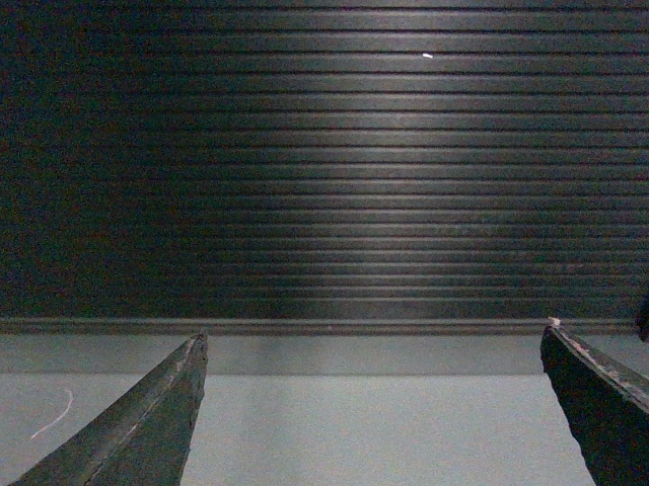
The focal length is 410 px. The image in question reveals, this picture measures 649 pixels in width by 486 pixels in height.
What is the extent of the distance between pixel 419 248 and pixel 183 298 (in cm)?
38.2

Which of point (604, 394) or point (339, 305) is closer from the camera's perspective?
point (604, 394)

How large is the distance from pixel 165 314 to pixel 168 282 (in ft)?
0.202

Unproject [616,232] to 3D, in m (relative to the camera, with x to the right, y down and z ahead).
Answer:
(0.420, -0.028, 0.600)

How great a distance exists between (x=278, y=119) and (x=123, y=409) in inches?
19.38

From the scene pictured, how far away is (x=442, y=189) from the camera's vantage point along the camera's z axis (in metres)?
0.569

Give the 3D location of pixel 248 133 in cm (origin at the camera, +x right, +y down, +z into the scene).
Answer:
(-11.0, -15.5, 53.1)

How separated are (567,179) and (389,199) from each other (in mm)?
246

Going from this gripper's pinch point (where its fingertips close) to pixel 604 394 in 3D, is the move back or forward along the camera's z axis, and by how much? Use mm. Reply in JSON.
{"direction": "back", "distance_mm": 24}

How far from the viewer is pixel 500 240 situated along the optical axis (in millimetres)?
606

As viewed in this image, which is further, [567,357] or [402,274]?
[402,274]

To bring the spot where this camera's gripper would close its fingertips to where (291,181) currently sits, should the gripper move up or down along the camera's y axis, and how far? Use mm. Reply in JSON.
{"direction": "up", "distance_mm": 119}

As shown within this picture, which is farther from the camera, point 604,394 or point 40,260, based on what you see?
point 40,260

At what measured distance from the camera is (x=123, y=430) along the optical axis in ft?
0.228

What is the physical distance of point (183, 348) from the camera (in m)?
0.093

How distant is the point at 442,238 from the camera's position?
60.6 cm

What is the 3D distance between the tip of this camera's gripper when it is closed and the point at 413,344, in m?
0.670

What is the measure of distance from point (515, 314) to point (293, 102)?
48.3 centimetres

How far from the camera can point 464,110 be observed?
20.49 inches

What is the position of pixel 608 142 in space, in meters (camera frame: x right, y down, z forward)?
(0.368, -0.145, 0.538)

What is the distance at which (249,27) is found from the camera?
0.476 m

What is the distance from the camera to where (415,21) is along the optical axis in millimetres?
472

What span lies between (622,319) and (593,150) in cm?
30.8

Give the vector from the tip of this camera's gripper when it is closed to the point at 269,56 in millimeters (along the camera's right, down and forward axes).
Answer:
(-86, -260, 390)

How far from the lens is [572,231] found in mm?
598
